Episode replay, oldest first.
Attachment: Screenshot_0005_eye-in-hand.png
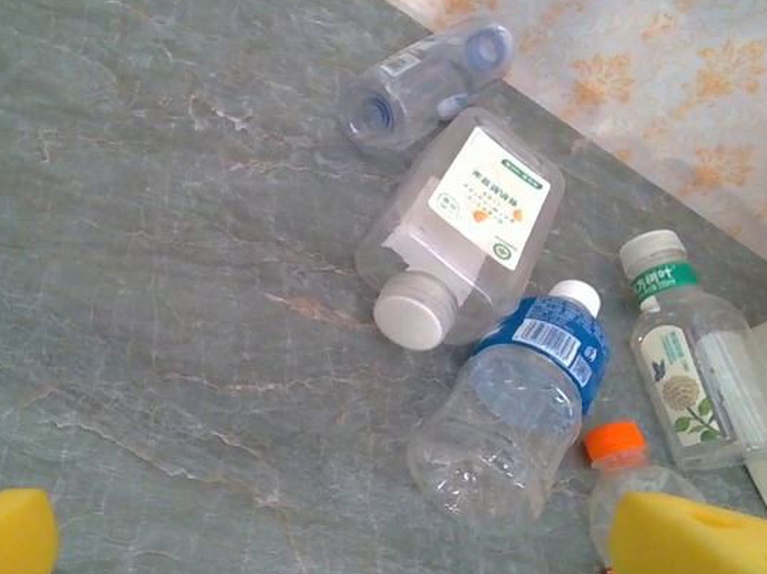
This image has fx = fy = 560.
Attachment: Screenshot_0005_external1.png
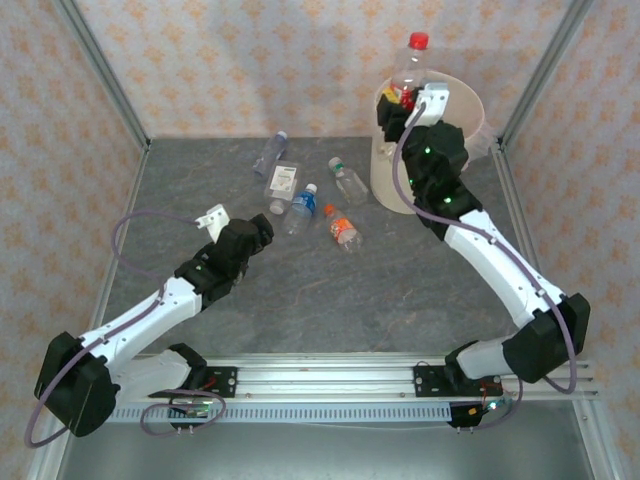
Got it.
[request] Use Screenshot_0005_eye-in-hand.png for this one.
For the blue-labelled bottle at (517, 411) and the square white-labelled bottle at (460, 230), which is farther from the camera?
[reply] The square white-labelled bottle.
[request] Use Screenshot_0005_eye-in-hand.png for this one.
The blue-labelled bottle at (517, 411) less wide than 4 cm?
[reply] No.
